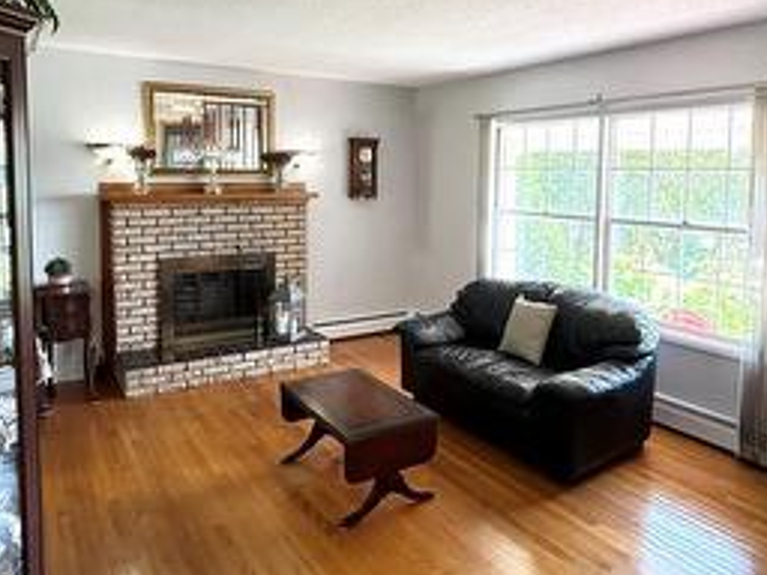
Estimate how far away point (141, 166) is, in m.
4.617
